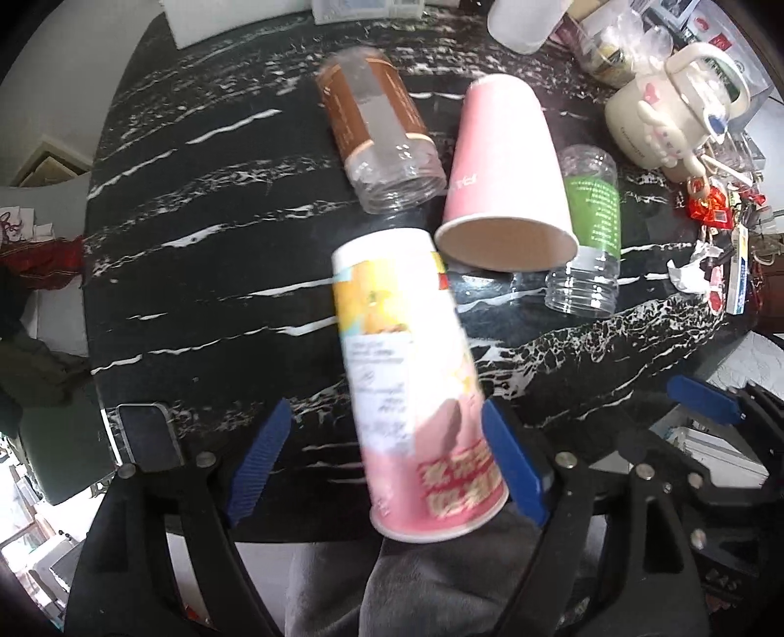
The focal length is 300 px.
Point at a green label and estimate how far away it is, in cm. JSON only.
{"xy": [594, 202], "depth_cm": 16.5}
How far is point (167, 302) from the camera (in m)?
0.197
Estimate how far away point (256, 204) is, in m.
0.203
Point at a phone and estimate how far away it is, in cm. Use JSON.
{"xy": [145, 423], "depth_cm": 18.7}
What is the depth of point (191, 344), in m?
0.199
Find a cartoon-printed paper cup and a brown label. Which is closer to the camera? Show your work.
Cartoon-printed paper cup: at (436, 485), depth ≈ 12.8 cm
Brown label: at (349, 129), depth ≈ 15.8 cm
Depths: 12.8 < 15.8
Closer: cartoon-printed paper cup
